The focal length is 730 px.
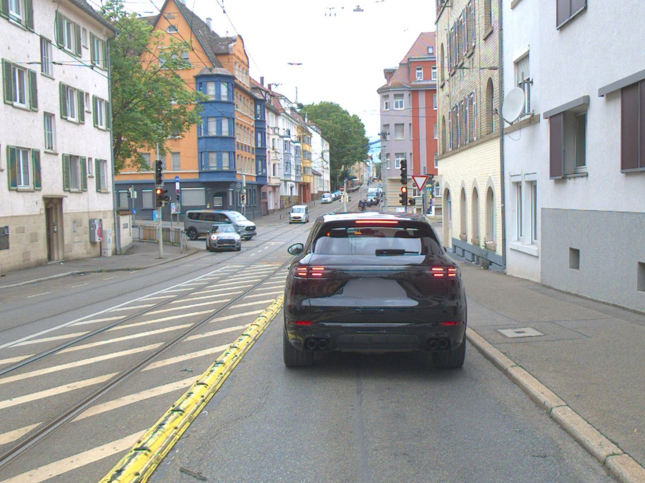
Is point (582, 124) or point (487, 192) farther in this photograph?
point (487, 192)

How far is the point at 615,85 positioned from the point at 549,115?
11.8 ft

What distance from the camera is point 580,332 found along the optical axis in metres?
9.51

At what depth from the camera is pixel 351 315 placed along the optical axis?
282 inches

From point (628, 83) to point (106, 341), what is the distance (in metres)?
8.46

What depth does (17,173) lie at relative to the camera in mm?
27377

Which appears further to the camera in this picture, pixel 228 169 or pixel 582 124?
pixel 228 169

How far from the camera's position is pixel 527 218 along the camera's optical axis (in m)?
18.3

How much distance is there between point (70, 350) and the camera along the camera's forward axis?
9.71m

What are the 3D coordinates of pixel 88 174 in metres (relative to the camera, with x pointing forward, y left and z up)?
(34.86, 10.86, 2.99)

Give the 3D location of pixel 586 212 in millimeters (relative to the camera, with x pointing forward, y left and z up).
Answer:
(13281, -4860, 516)

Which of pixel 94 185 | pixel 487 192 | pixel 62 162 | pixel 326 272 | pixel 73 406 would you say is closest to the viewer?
pixel 73 406

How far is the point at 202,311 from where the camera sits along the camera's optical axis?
45.3 ft

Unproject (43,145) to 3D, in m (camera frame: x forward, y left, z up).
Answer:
(29.86, 11.07, 3.62)

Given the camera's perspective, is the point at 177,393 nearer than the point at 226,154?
Yes

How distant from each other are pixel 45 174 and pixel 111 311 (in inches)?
696

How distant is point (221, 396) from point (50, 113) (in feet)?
87.7

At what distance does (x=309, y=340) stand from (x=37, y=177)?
80.9 ft

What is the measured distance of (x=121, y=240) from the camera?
1588 inches

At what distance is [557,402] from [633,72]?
675cm

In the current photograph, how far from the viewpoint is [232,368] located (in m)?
7.88

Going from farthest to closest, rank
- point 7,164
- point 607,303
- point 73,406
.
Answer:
point 7,164 > point 607,303 > point 73,406

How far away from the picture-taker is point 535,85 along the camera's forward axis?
56.3 feet
